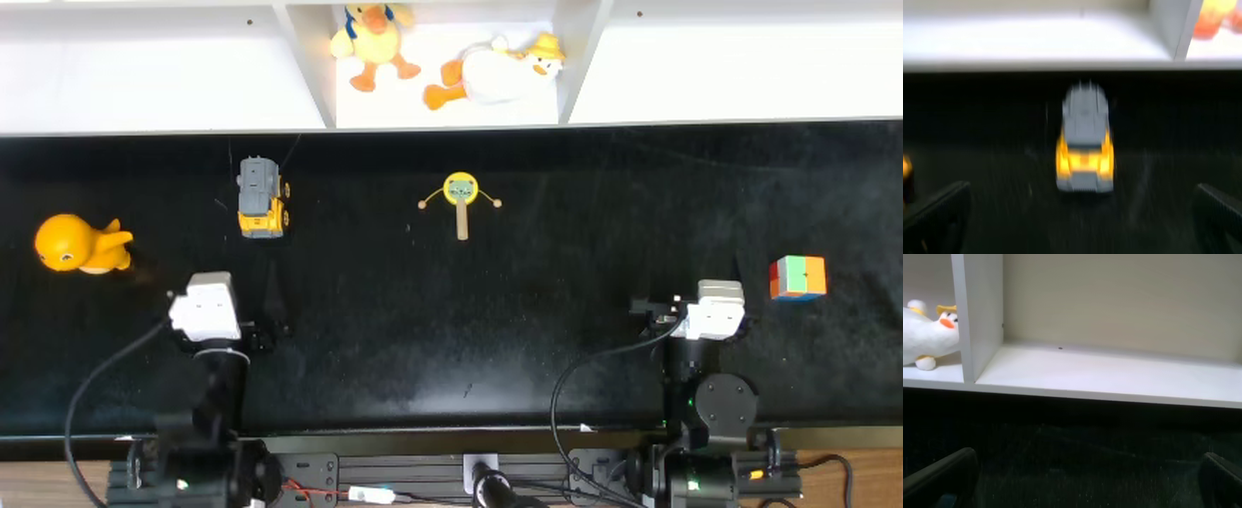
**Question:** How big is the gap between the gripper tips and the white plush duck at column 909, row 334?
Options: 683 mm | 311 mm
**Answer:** 311 mm

